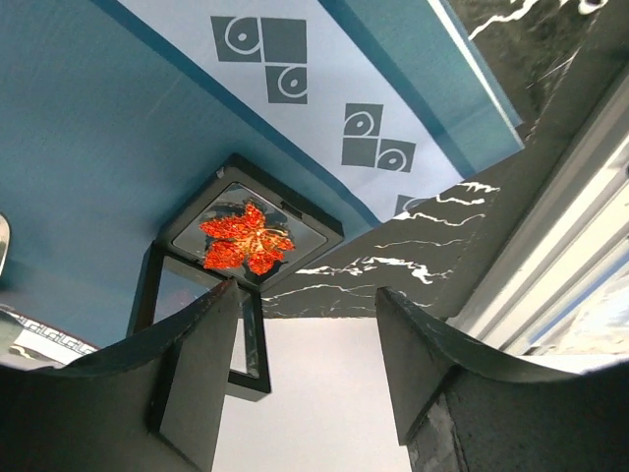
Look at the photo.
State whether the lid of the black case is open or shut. The lid of the black case is open.
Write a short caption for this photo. Gripper reaching toward a sparkly ornament in a case
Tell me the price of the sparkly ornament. Can't tell from the photo
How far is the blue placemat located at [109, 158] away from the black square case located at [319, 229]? Taking depth into account, the blue placemat located at [109, 158] and the black square case located at [319, 229] are 98 mm apart.
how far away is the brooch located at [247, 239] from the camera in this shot In this image, the depth of the brooch located at [247, 239] is roughly 184 mm.
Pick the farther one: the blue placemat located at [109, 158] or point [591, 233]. Looking at the blue placemat located at [109, 158] and point [591, 233], the one further back is point [591, 233].
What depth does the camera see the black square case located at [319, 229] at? The estimated depth of the black square case located at [319, 229] from the camera is 188 mm.
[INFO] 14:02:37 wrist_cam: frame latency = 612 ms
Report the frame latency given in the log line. The frame latency is 612 ms.
